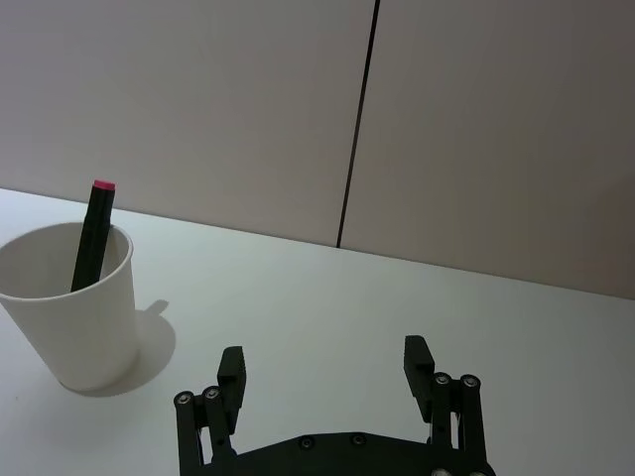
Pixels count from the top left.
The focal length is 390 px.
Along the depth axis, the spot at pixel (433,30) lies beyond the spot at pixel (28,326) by 8.9 centimeters.
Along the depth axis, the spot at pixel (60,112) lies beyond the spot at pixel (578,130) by 7.8 centimeters.
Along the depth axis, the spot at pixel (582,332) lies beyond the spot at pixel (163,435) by 12.8 centimeters.
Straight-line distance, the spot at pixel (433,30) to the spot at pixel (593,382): 36.4 centimeters.
